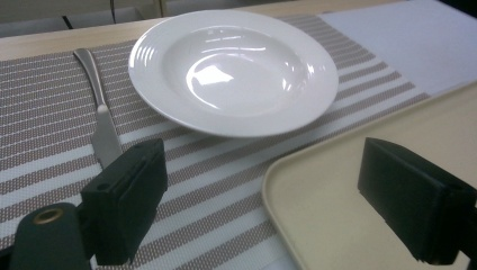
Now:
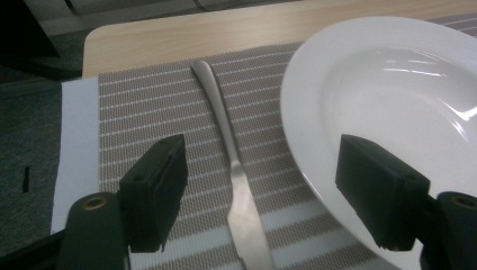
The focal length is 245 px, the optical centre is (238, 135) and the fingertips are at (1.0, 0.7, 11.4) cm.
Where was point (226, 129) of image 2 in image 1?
[98, 88]
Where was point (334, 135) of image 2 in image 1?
[179, 86]
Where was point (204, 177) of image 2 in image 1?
[76, 118]
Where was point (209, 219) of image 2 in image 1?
[77, 142]
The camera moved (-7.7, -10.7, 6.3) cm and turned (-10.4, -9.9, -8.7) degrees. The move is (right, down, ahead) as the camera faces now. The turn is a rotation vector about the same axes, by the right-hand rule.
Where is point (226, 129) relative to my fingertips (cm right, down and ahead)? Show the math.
Same point in image 1: (98, 88)
Lens distortion: small
With the camera's turn undone = (98, 88) rotated by (10.4, 9.9, 8.7) degrees = (155, 28)
Disparity in y = 28 - 129 = -101 px
Pixels from centre = 28 - 135 = -107 px
Depth = (focal length × move down - pixels from centre × move ahead) / disparity = (245 × (-10.7) - (-107) × 6.3) / (-101) = (-2621.5 - (-674.1)) / (-101) = -1947.4 / (-101) = 19.3 cm
Right of the camera = (x - centre x) × depth / focal length = (226 - 238) × 19.3 / 245 = -0.9 cm
Down from the camera = (y - centre y) × depth / focal length = (129 - 135) × 19.3 / 245 = -0.5 cm
Offset = (right, down, depth) - fingertips = (-0.9, -0.5, 19.3) - (1.0, 0.7, 11.4) = (-1.9, -1.2, 7.9) cm
Would the fingertips close on that exact spot? no
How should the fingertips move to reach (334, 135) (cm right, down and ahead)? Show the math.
Same point in image 1: (179, 86)
Lens distortion: small
With the camera's turn undone = (179, 86) rotated by (10.4, 9.9, 8.7) degrees = (232, 34)
Disparity in x = 232 - 334 = -102 px
Pixels from centre = 232 - 238 = -6 px
Depth = (focal length × move right - pixels from centre × move ahead) / disparity = (245 × (-7.7) - (-6) × 6.3) / (-102) = (-1886.5 - (-37.8)) / (-102) = -1848.7 / (-102) = 18.1 cm
Right of the camera = (x - centre x) × depth / focal length = (334 - 238) × 18.1 / 245 = 7.1 cm
Down from the camera = (y - centre y) × depth / focal length = (135 - 135) × 18.1 / 245 = 0.0 cm
Offset = (right, down, depth) - fingertips = (7.1, 0.0, 18.1) - (1.0, 0.7, 11.4) = (6.1, -0.7, 6.7) cm
Would the fingertips close on that exact spot? no
